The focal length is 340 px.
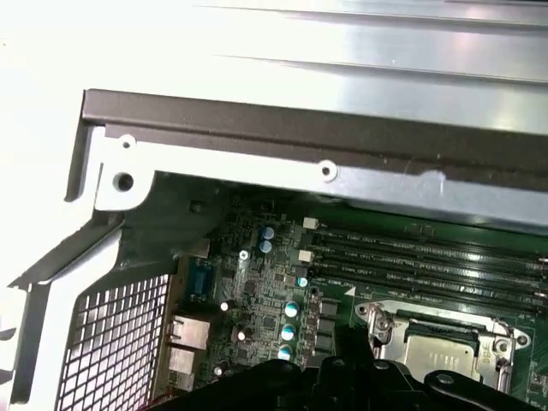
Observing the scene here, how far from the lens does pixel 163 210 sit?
0.123 m

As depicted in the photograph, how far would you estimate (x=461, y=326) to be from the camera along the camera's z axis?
20.5cm

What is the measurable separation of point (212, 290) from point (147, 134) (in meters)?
0.163

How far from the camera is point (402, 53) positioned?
0.757 ft

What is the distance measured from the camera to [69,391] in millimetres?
129

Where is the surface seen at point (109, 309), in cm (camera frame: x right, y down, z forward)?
(-7.0, 4.2, 14.4)

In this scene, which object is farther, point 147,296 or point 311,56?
point 311,56

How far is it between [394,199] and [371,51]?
0.645 feet

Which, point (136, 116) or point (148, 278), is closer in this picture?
point (136, 116)

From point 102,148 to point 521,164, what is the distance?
0.328ft

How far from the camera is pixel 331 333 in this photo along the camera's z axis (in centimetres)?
21.8

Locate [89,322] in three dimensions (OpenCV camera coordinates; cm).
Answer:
(-7.2, 4.4, 13.3)

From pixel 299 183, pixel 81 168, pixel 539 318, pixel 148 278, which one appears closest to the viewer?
pixel 299 183

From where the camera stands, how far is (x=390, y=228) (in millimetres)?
216

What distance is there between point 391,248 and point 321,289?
0.052 meters

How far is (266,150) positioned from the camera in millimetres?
79

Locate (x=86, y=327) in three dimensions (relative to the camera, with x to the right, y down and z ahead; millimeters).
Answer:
(-73, 45, 132)

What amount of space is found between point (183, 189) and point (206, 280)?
0.112m

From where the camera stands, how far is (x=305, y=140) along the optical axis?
0.253 ft

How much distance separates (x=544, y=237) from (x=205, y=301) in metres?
0.215

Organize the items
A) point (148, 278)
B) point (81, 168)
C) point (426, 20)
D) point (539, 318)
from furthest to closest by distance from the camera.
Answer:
point (426, 20) → point (539, 318) → point (148, 278) → point (81, 168)

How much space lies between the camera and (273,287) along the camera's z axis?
22.5 cm

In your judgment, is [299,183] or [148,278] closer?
[299,183]
